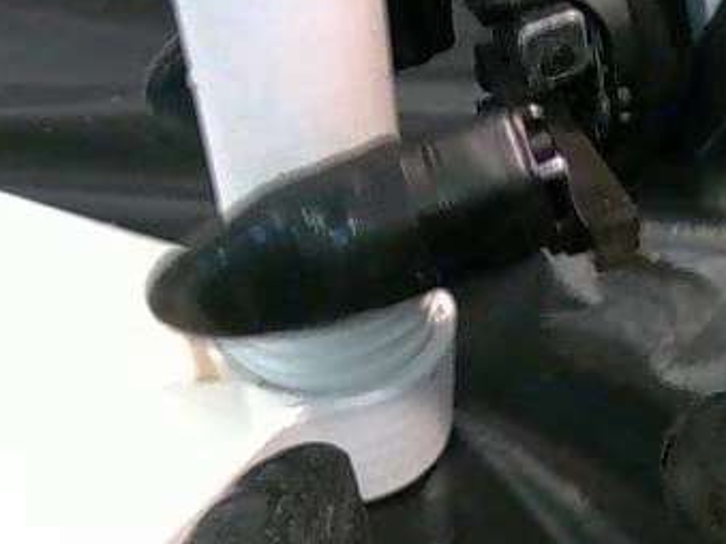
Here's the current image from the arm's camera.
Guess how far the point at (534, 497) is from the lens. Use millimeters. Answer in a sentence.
Along the camera's viewing axis, the point at (534, 497) is 178 mm out.
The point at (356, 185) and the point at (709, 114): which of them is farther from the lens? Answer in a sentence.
Checking the point at (356, 185) against the point at (709, 114), the farther from the camera turns out to be the point at (709, 114).
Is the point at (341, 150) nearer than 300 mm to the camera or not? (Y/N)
Y.
